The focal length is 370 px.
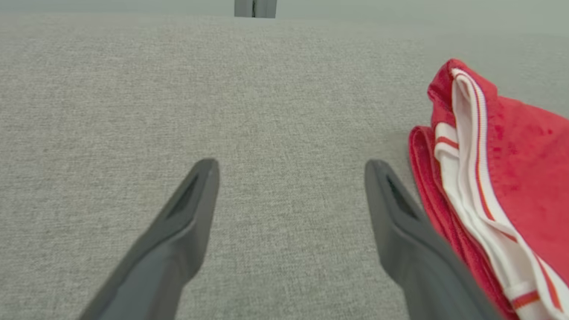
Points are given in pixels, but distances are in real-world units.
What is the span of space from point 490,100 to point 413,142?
0.047 metres

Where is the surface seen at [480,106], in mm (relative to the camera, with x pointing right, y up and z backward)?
(101, 28, -186)

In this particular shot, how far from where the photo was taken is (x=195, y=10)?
0.623 m

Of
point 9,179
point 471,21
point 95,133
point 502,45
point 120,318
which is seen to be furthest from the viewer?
point 471,21

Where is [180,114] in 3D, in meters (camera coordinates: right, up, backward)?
(-0.063, 0.028, -0.220)

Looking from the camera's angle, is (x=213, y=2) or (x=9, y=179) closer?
(x=9, y=179)

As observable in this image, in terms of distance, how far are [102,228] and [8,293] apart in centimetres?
4.1

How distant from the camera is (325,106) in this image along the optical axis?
0.806 feet

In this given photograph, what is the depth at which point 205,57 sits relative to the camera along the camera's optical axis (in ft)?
0.907

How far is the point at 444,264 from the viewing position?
71mm

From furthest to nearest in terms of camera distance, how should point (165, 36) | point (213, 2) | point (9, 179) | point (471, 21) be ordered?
point (471, 21), point (213, 2), point (165, 36), point (9, 179)

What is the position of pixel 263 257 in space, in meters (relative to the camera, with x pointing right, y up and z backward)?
(-0.009, -0.043, -0.161)

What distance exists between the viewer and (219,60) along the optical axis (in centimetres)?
27.5

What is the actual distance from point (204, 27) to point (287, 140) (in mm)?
176

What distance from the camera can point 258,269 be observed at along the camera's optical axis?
15.6cm

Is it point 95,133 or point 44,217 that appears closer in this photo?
point 44,217

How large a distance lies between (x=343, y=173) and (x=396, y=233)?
122 millimetres

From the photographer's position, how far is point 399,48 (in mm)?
338

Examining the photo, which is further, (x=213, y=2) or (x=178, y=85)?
(x=213, y=2)

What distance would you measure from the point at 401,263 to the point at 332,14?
2.237 ft

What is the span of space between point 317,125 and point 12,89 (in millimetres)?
192

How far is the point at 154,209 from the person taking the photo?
170 mm

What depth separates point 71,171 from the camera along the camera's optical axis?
7.06 inches
